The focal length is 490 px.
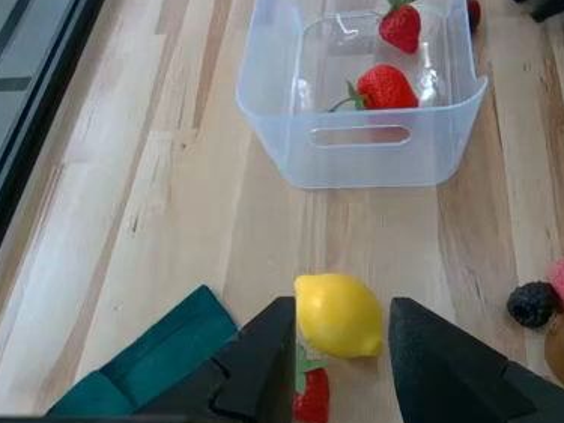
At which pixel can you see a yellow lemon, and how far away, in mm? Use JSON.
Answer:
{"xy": [339, 313], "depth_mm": 256}

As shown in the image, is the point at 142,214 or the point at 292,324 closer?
the point at 292,324

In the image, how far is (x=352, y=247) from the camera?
31.0cm

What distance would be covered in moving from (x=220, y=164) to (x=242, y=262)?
0.085 m

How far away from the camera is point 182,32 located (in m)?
0.458

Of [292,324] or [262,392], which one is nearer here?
[262,392]

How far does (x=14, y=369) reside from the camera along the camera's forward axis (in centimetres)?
31.8

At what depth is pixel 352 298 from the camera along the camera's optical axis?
261 millimetres

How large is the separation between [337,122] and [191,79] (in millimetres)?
195

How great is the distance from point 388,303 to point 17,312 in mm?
253

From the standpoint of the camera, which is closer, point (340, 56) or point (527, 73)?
point (527, 73)

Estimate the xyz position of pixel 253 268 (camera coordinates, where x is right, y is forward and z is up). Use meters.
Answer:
(-0.018, 0.318, -0.038)

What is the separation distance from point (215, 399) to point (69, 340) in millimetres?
296

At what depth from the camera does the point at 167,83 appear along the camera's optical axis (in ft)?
1.401

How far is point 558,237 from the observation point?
28.1cm

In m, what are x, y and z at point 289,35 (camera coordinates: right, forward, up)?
(0.007, 0.395, 0.140)

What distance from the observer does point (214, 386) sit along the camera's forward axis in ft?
0.214

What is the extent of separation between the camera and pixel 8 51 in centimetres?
210.7
